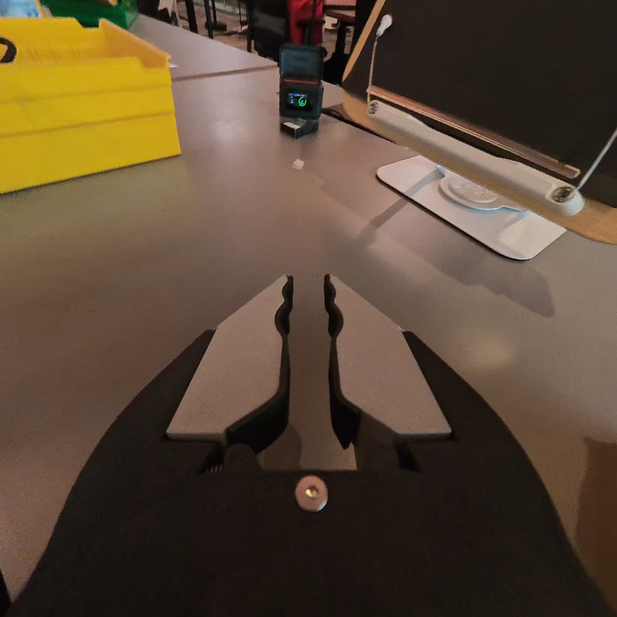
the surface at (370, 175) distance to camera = 39 cm.
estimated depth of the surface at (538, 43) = 21 cm.
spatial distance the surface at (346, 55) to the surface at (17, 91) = 296 cm.
